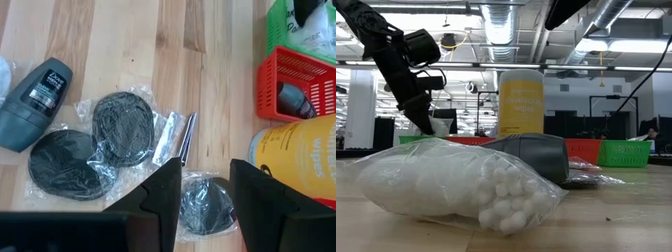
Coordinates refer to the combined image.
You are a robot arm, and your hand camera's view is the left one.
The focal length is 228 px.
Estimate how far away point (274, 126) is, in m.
0.39
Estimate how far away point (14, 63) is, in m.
0.26
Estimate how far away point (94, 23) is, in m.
0.30
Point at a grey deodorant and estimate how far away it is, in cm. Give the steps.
Position in the image: (31, 101)
Edge pixels: (1, 145), (64, 63)
Apparent size = √((64 - 1)² + (145 - 63)²) = 103 px
Real size ≈ 10.8 cm
Distance from the camera = focal length · real size / apparent size = 228 · 10.8 / 103 = 23.9 cm
